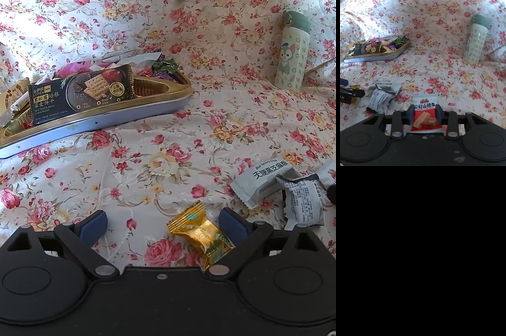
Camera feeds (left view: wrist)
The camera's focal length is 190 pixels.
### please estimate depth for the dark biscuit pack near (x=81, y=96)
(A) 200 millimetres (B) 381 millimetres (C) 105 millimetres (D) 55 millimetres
A

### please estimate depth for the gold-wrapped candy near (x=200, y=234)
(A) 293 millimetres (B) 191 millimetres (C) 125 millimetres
C

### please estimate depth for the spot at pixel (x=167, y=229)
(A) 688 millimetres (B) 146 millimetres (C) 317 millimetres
B

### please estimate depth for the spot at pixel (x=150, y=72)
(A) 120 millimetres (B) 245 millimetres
B

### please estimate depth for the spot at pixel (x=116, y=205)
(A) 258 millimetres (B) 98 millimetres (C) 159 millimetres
C

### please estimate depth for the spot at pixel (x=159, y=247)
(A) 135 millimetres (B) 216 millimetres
A

